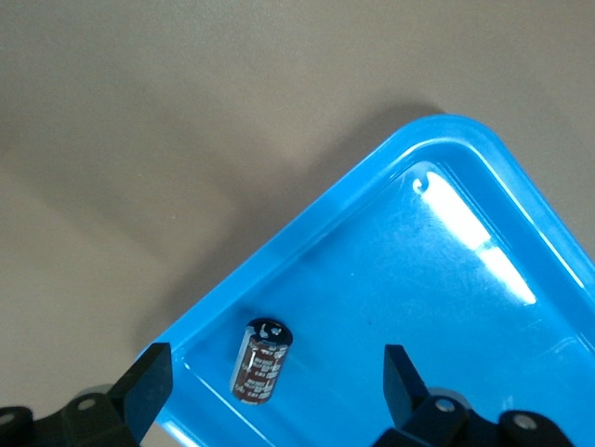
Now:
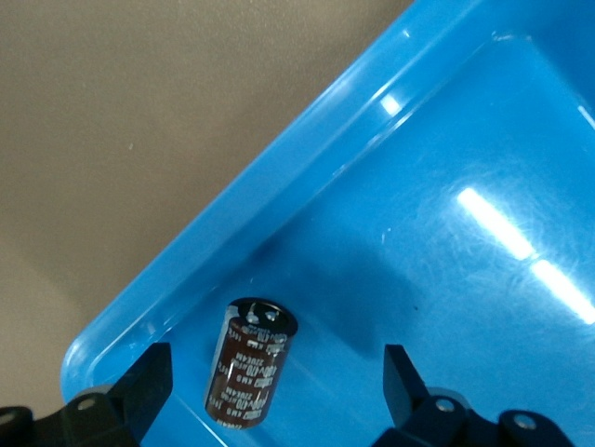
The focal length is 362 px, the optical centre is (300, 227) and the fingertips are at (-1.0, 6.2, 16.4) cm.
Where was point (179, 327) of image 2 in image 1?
[208, 339]
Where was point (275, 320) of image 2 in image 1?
[278, 334]
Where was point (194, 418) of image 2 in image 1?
[219, 400]
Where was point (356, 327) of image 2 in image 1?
[330, 336]
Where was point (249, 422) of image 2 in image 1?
[262, 400]
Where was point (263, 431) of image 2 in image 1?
[269, 406]
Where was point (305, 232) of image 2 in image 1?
[297, 275]
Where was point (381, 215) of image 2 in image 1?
[346, 266]
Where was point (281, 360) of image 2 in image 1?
[283, 359]
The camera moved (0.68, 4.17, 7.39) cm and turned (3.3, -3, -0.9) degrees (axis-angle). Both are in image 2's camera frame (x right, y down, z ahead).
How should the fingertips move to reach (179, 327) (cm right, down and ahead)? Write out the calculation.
Match in image 1: (208, 339)
Lens distortion: small
Corrected for the turn = (208, 339) rotated by (-3.3, 3, 0.9) degrees = (224, 359)
Shift in x = 224 - 179 = 45 px
Pixels from centre = 224 - 300 = -76 px
Depth = (focal length * move right - pixels from centre * move ahead) / shift = (362 * 0.68 - (-76) * 7.39) / 45 = (246.16 - (-561.64)) / 45 = 807.8 / 45 = 18.0 cm
Right of the camera = (x - centre x) * depth / focal length = (179 - 300) * 18.0 / 362 = -6.0 cm
Down from the camera = (y - centre y) * depth / focal length = (327 - 227) * 18.0 / 362 = 5.0 cm
Offset = (right, down, depth) - fingertips = (-6.0, 5.0, 18.0) - (-1.0, 6.2, 16.4) = (-5.0, -1.2, 1.6) cm
Between the fingers? no
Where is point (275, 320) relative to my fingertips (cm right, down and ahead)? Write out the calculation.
Match in image 1: (278, 334)
Lens distortion: small
Corrected for the turn = (278, 334) rotated by (-3.3, 3, 0.9) degrees = (295, 357)
Shift in y = 357 - 320 = 37 px
Pixels from centre = 357 - 227 = 130 px
Depth = (focal length * move down - pixels from centre * move ahead) / shift = (362 * 4.17 - 130 * 7.39) / 37 = (1509.54 - 960.7) / 37 = 548.84 / 37 = 14.8 cm
Right of the camera = (x - centre x) * depth / focal length = (275 - 300) * 14.8 / 362 = -1.0 cm
Down from the camera = (y - centre y) * depth / focal length = (320 - 227) * 14.8 / 362 = 3.8 cm
Offset = (right, down, depth) - fingertips = (-1.0, 3.8, 14.8) - (-1.0, 6.2, 16.4) = (0.0, -2.4, -1.6) cm
Between the fingers? no
